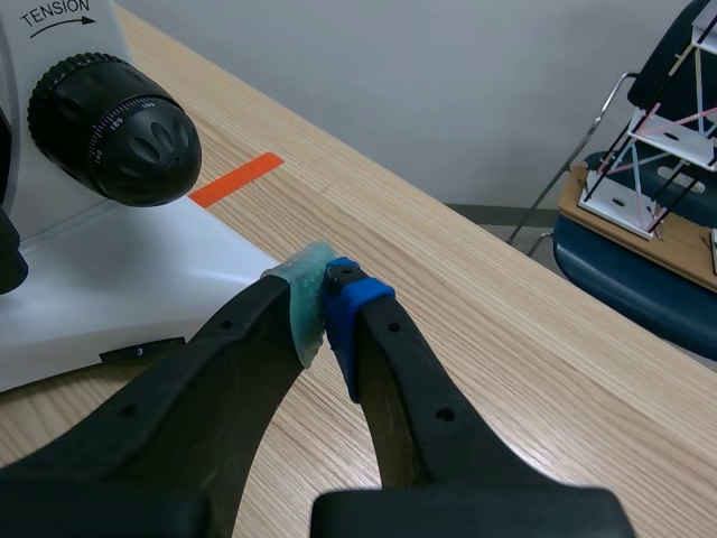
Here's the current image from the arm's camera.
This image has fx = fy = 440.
Estimate how far from the lens point <422, 499> is.
(1) 1.4 cm (2) 2.4 cm (3) 4.3 cm (4) 0.8 cm
Answer: (3)
which one closer to camera, point <699, 201> or point <134, 395>?
(1) point <699, 201> (2) point <134, 395>
Answer: (2)
Report the depth value at point <473, 170>.
(1) 450.8 cm (2) 851.5 cm (3) 126.3 cm (4) 238.6 cm
Answer: (3)
I'm trying to tell which is farther from the camera, point <338, 285> or point <99, 343>.
(1) point <338, 285> (2) point <99, 343>
Answer: (2)
Depth estimate for point <159, 233>, please.
(1) 49.5 cm (2) 12.1 cm (3) 100.0 cm (4) 24.5 cm
Answer: (4)
distance from point <338, 285> to point <422, 499>?
(1) 6.9 cm (2) 10.5 cm
Answer: (1)
How far is point <134, 395> away from point <699, 201>?
(1) 187.7 cm (2) 298.8 cm (3) 475.9 cm (4) 117.9 cm
Answer: (4)
